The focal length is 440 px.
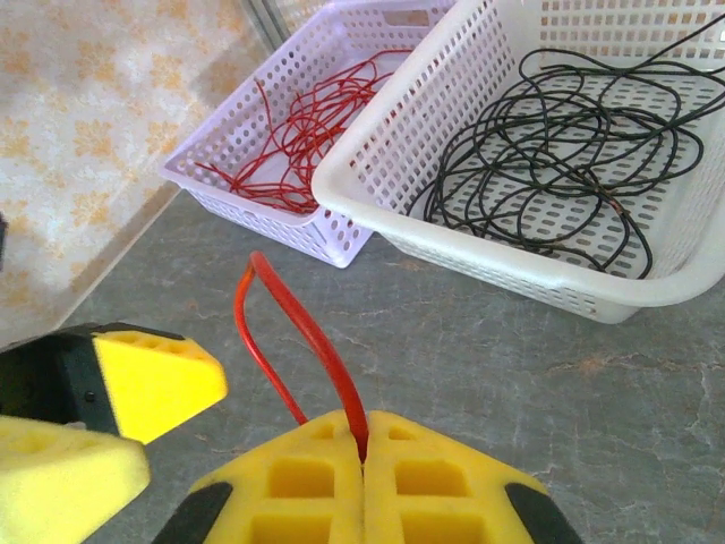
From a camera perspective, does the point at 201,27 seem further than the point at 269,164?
Yes

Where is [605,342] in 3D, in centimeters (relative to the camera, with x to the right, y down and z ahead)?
(16.2, 5.1, 29.9)

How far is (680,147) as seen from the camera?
0.352 m

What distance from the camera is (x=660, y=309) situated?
298 mm

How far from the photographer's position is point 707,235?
0.209 meters

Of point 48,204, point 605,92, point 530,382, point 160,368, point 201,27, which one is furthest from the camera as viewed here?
point 201,27

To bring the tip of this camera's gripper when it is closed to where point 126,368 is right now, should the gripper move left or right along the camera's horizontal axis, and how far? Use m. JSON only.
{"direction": "left", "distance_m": 0.108}

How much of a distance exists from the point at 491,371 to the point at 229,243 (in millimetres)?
326

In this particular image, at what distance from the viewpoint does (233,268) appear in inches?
18.74

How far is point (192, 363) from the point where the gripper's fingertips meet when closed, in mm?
127

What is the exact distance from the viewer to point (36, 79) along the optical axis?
51.8 cm

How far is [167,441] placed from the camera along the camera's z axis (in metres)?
0.378

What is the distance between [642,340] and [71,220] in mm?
660

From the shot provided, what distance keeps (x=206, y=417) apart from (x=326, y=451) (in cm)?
34.6

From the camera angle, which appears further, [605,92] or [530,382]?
[605,92]

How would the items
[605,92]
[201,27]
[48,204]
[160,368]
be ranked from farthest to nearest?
[201,27] → [48,204] → [605,92] → [160,368]

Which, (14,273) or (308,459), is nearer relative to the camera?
(308,459)

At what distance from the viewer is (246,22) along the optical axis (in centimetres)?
70.3

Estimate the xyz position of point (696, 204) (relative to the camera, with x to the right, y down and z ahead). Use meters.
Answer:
(0.208, -0.040, 0.277)

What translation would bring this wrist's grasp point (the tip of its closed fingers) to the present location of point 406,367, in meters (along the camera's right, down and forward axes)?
(0.030, 0.041, 0.246)

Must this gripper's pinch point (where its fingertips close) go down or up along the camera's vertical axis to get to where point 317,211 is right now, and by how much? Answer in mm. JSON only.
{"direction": "up", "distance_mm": 80}

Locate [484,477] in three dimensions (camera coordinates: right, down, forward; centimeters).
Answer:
(1.7, 3.1, 6.5)

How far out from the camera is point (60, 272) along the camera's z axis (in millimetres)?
594

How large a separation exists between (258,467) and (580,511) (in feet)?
0.833

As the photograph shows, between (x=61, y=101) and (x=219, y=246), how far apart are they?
0.279 metres

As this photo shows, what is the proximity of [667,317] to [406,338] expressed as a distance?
0.182 metres

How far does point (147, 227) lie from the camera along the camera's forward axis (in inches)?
23.58
